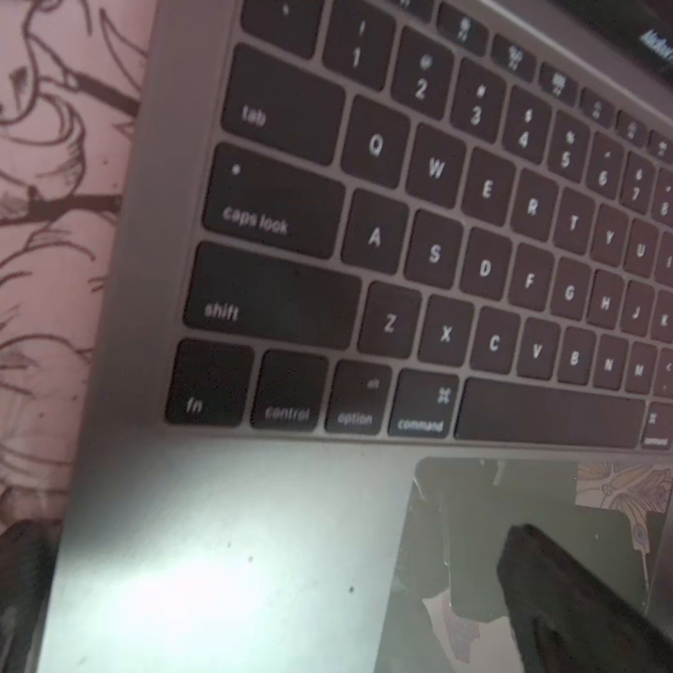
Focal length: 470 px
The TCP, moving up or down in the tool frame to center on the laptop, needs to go 7 centimeters up.
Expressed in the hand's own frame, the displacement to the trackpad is 5 centimeters to the right, 7 centimeters down and 2 centimeters forward.
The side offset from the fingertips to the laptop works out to 6 centimeters to the right.
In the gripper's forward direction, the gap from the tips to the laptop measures 6 centimeters.
